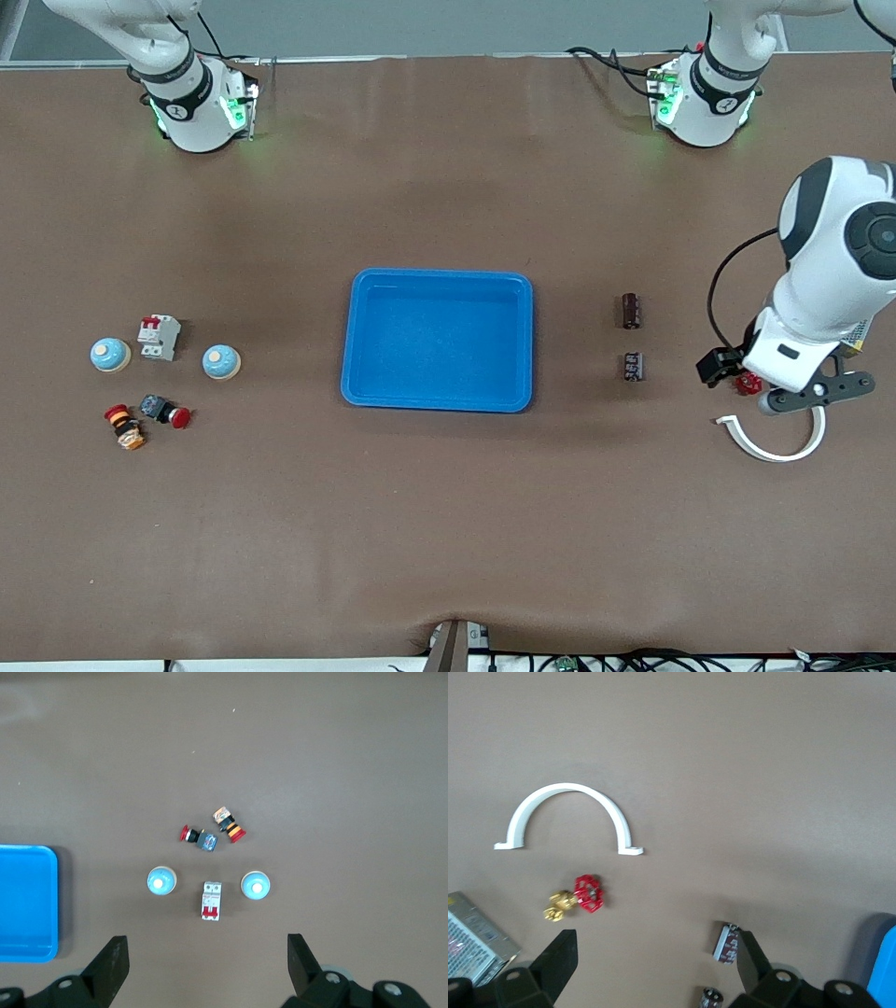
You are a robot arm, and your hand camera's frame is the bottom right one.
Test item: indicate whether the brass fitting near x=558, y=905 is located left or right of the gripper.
left
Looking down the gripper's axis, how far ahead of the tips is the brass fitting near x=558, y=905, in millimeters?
195 mm
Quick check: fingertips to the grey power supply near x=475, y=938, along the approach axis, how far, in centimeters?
19.5 cm
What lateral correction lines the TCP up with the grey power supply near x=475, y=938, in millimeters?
left 261 mm
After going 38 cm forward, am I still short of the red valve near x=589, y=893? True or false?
false
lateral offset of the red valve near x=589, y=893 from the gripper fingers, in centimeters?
left 10.1 cm
